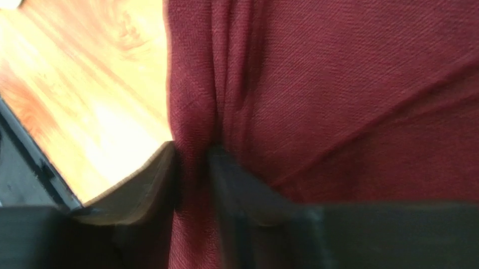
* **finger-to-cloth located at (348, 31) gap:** 7.9 cm.
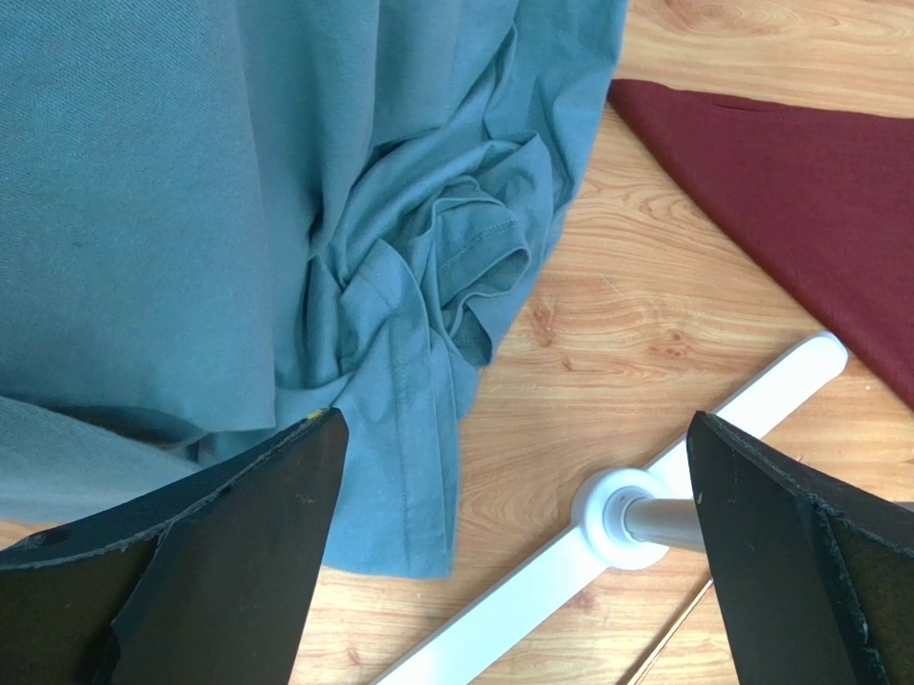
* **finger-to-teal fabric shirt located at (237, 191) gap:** 10.5 cm.
